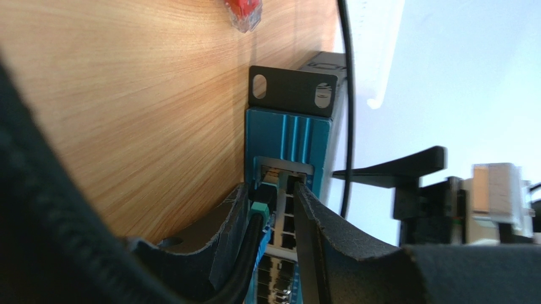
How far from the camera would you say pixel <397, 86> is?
It's roughly 733 millimeters from the lens.
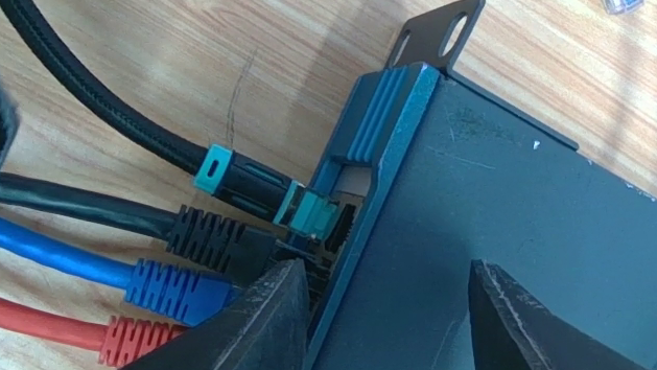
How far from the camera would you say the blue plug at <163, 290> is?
It's roughly 160 millimeters from the lens.
